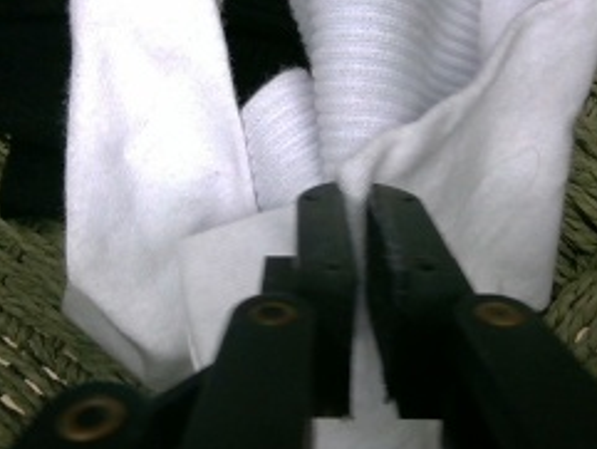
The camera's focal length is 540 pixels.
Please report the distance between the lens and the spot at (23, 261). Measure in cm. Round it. 16
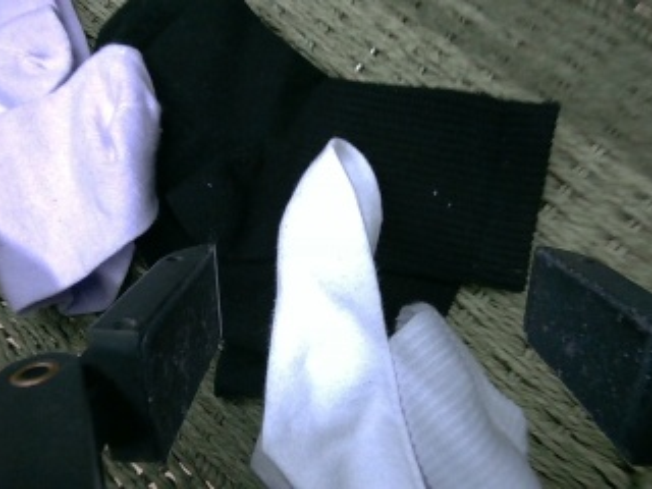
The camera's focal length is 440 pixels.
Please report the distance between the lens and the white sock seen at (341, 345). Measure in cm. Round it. 15
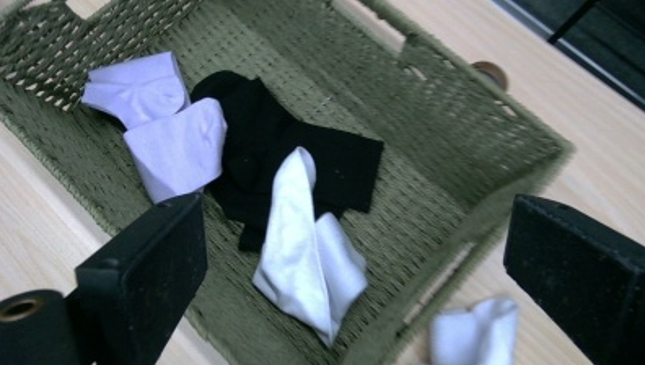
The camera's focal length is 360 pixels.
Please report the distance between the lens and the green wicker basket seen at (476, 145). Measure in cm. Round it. 32
